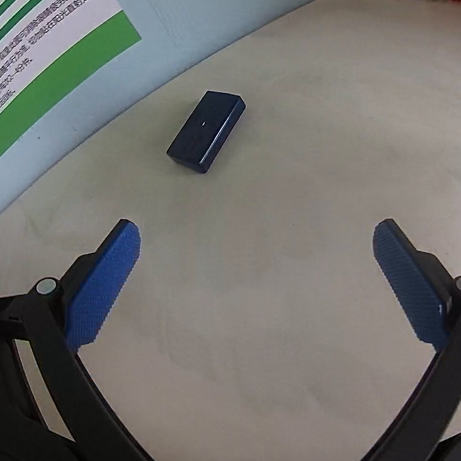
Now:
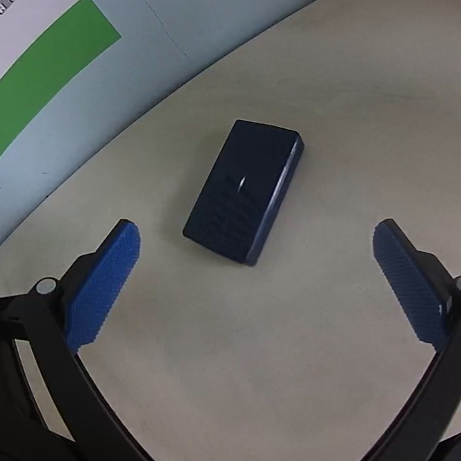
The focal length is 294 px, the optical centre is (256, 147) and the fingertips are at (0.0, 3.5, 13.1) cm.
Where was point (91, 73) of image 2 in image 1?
[120, 60]
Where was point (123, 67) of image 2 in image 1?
[142, 58]
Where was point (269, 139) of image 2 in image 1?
[224, 100]
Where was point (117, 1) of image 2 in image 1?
[142, 15]
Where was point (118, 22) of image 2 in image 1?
[141, 29]
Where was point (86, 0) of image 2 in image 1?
[121, 13]
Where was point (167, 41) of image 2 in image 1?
[172, 43]
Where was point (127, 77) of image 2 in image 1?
[144, 67]
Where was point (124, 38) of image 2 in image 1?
[144, 39]
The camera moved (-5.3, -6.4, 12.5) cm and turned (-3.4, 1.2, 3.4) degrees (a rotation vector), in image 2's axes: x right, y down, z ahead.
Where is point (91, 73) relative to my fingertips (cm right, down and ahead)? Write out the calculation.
Match in image 1: (120, 60)
Lens distortion: too large to triangulate
Depth ≈ 27.8 cm
Right of the camera ≈ -18.1 cm
Down from the camera ≈ -8.1 cm
From the fingertips = (right, down, depth) - fingertips = (-18.1, -8.1, 27.8) - (0.0, 3.5, 13.1) = (-18.1, -11.6, 14.7) cm
Is that point where the fingertips would close? no
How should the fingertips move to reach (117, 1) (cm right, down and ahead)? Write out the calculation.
Match in image 1: (142, 15)
Lens distortion: too large to triangulate
Depth ≈ 24.5 cm
Right of the camera ≈ -14.0 cm
Down from the camera ≈ -14.7 cm
From the fingertips = (right, down, depth) - fingertips = (-14.0, -14.7, 24.5) - (0.0, 3.5, 13.1) = (-14.0, -18.2, 11.4) cm
Is that point where the fingertips would close? no
